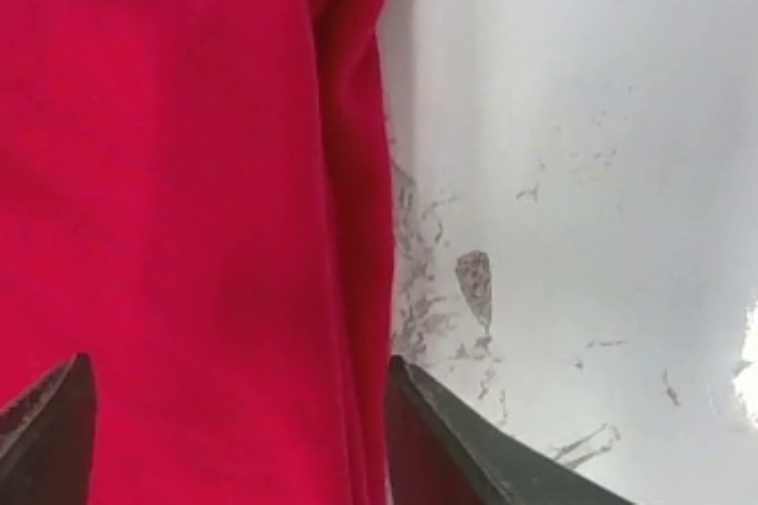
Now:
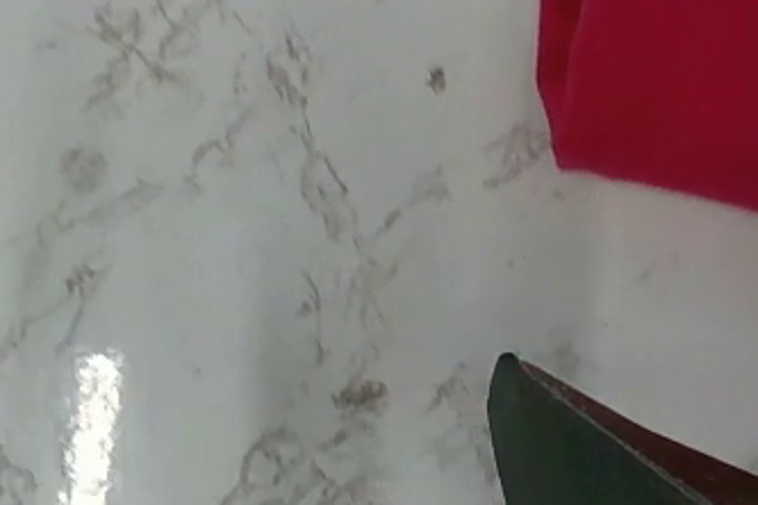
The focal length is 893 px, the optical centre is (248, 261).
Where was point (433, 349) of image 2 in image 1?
out of view
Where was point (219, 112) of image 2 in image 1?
out of view
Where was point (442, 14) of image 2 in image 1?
out of view
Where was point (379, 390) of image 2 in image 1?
out of view
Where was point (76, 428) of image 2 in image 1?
out of view
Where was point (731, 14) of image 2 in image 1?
out of view
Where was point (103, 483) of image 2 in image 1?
out of view
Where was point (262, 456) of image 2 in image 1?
out of view
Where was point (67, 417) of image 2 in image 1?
out of view
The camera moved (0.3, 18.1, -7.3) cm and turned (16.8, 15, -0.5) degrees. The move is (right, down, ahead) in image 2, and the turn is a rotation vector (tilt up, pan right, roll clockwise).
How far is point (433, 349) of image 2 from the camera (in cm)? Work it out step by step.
Same point in image 1: out of view, so can't triangulate
Depth by eye ≈ 22.0 cm
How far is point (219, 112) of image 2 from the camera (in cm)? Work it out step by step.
Same point in image 1: out of view, so can't triangulate
Depth by eye ≈ 23.8 cm
